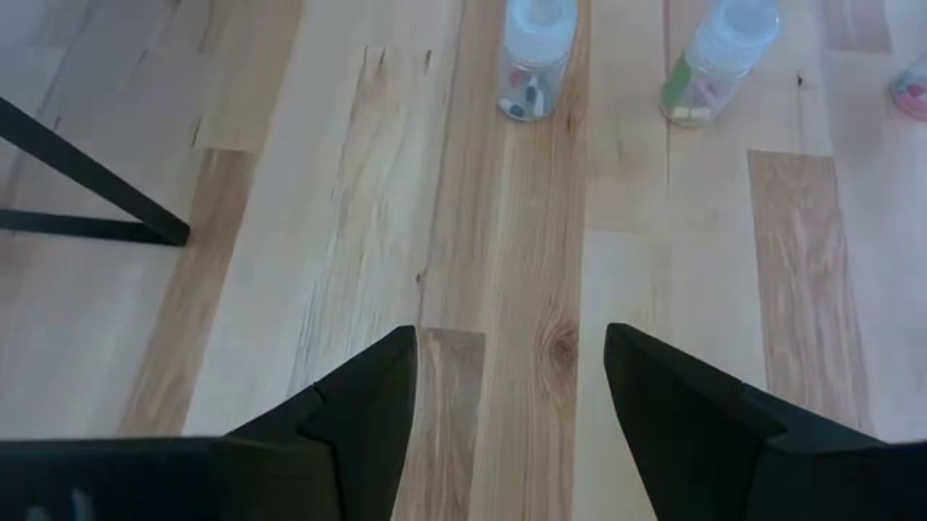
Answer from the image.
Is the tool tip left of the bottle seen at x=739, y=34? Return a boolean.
True
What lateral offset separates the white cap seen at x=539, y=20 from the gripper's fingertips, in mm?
Maybe 21 mm right.
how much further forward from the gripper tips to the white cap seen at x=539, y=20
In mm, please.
Roughly 137 mm ahead of the tips.
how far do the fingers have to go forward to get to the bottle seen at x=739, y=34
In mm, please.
About 133 mm along the axis.
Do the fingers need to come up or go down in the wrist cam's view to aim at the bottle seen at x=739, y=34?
I'd say up.
